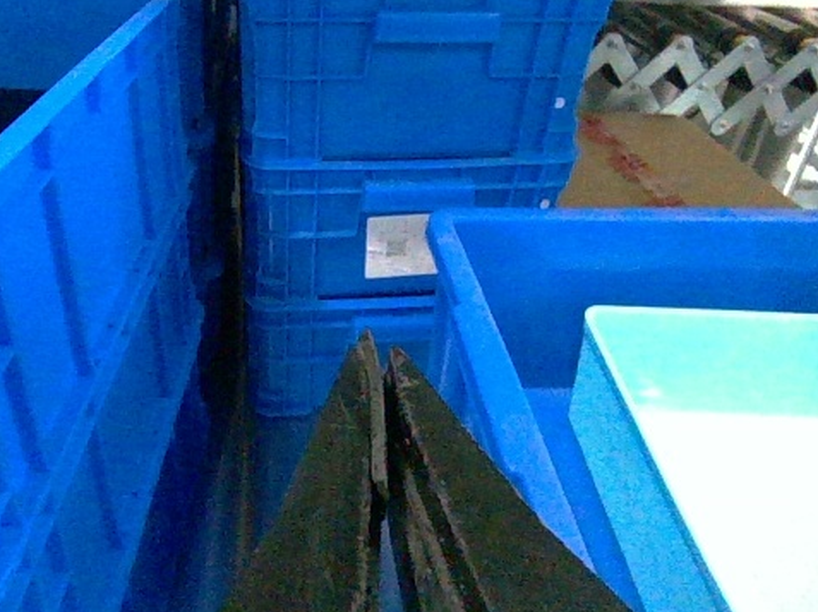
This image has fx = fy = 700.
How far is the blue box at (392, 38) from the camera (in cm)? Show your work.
True size ≈ 30.1 cm
Endpoints: (240, 38), (594, 38)
Size in pixels = 594 - 240 = 354 px
Depth = focal length × true size / size in pixels = 700 × 30.1 / 354 = 59.5 cm
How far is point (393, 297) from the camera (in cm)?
70.9
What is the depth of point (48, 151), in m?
0.307
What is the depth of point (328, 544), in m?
0.065
